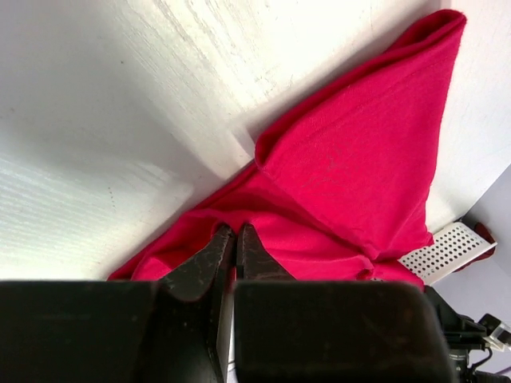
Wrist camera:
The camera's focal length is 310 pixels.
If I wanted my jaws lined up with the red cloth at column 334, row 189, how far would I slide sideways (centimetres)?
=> 6.1 centimetres right, roughly.
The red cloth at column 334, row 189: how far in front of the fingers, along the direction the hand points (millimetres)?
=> Approx. 54 millimetres.
